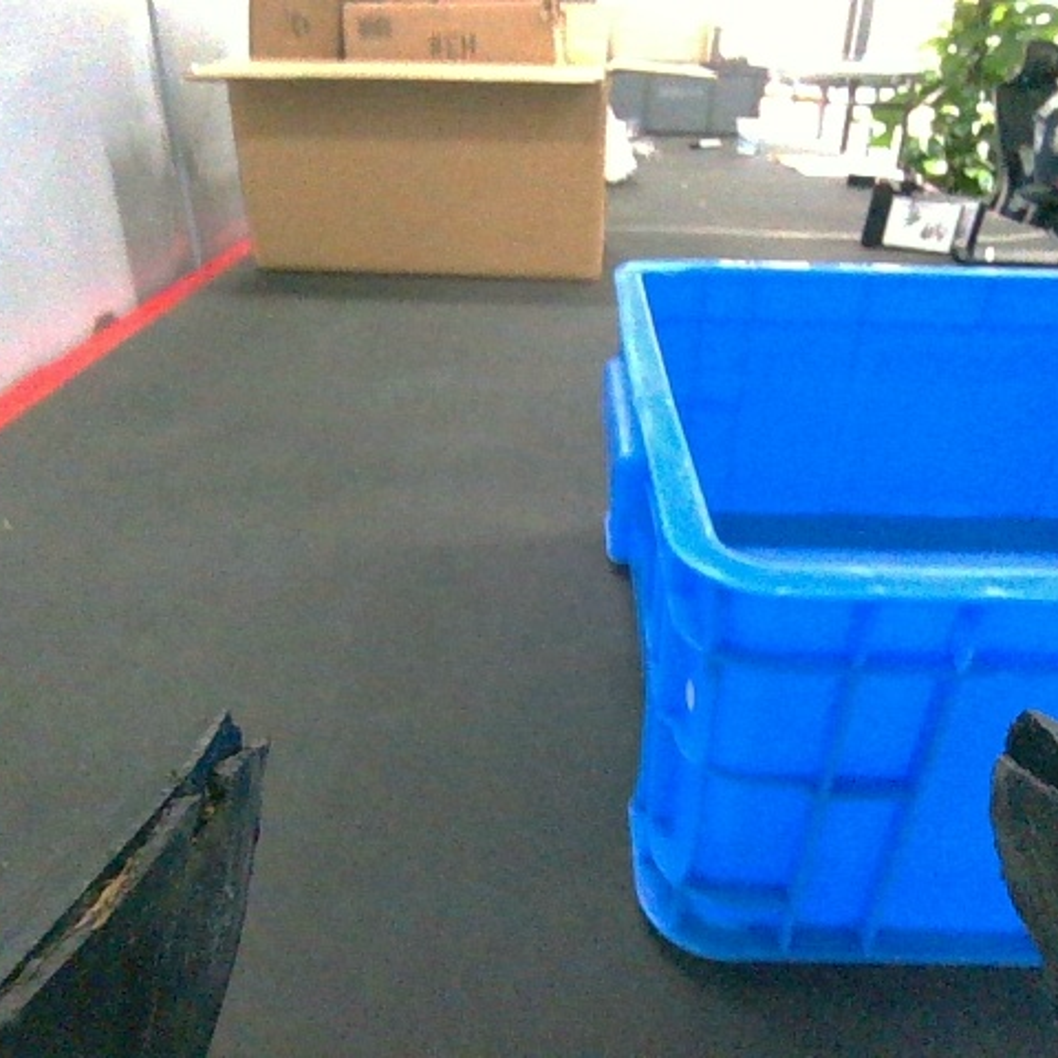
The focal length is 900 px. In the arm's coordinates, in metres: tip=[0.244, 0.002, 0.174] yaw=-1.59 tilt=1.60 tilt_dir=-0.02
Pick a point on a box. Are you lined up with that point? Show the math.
Box: at (929, 728)
Spot straight below the gripper: below the image
Error right in the image ≈ 0.101 m
Error up in the image ≈ 0.121 m
Image right, in the arm's axes = (cos(yaw), sin(yaw)) = (cos(-1.59), sin(-1.59)) = (-0.019, -1.000)
Image up, in the arm's axes = (-sin(yaw), cos(yaw)) = (1.000, -0.019)
Move = error right × image right + error up × image up = 0.101 × (-0.019, -1.000) + 0.121 × (1.000, -0.019) = (0.119, -0.103) m
Goal = tip + move = (0.244, 0.002) + (0.119, -0.103) = (0.363, -0.101) m
Distance to move = √(0.119² + (-0.103)²) = 0.157 m
Lined up (within 0.02 m)? 0.157 ≥ 0.02, so no
